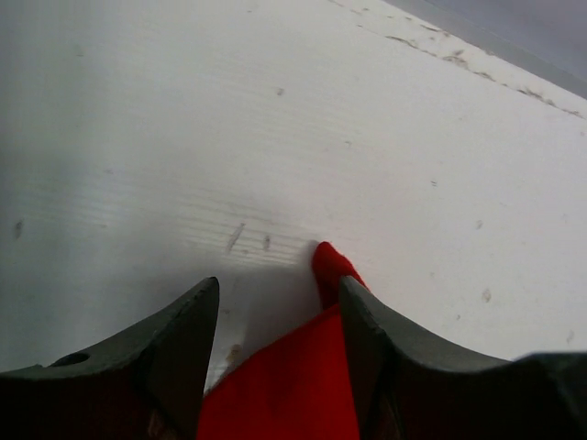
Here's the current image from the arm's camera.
Q: Along the viewing direction, how far away is the surface at (200, 366)? Reply in plain English.
A: 11.6 cm, roughly.
Q: Depth estimate for the red cloth at pixel (293, 385), please. Reply in plain English. Write 'n/a' for anything that's not in the picture.
A: It's roughly 17.1 cm from the lens.
